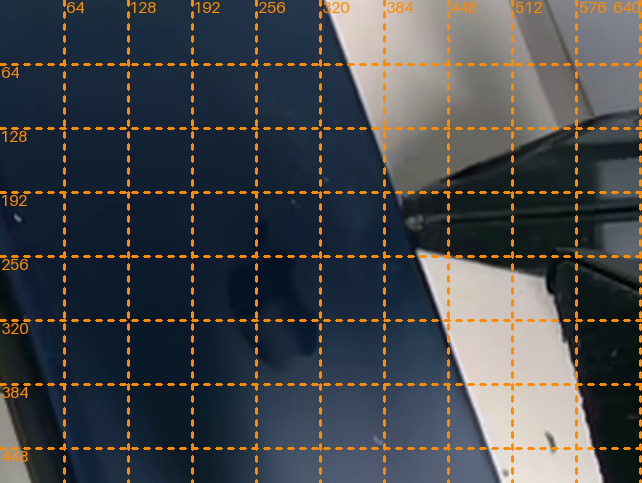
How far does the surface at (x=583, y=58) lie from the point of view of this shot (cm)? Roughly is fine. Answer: 24cm, roughly.
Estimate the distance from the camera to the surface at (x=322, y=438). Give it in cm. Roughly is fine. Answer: Roughly 12cm.
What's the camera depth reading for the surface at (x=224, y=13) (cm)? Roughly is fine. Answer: The camera is 13cm from the surface at (x=224, y=13).
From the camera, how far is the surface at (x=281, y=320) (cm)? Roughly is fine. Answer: Looks like 12cm.
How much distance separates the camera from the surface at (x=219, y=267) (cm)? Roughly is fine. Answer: Its depth is about 12cm.
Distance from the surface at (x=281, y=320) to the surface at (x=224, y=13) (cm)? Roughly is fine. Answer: That's roughly 4cm.
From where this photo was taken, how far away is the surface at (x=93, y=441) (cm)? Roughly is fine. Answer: 9cm from the camera.
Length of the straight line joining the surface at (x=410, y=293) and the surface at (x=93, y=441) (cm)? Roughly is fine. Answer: Estimated: 6cm.
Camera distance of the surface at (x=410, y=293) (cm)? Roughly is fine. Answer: That's 15cm.
